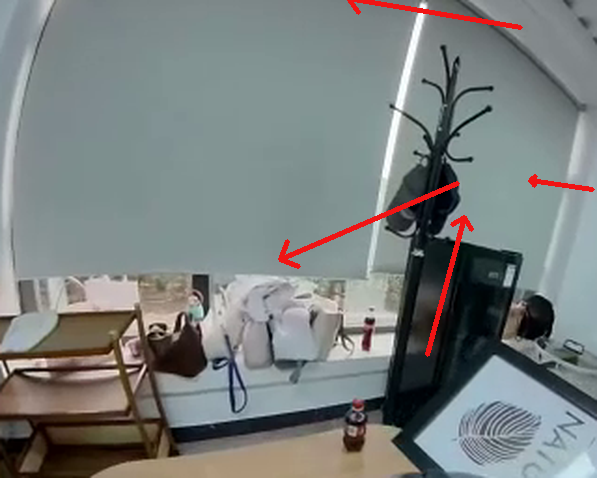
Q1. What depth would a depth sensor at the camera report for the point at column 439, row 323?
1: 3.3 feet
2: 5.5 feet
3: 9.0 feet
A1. 1

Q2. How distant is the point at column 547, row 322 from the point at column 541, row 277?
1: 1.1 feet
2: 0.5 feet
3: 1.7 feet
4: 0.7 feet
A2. 3

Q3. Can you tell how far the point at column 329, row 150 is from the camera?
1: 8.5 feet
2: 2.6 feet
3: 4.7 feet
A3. 3

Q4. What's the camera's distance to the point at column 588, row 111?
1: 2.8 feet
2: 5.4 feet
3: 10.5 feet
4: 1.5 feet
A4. 2

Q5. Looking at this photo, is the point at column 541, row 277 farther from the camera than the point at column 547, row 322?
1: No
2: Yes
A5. 2

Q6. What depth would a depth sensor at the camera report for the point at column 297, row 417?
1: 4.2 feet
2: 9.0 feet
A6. 1

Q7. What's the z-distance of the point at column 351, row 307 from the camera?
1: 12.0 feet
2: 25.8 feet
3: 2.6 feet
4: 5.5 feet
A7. 4

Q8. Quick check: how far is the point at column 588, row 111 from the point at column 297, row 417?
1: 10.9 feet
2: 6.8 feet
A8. 1

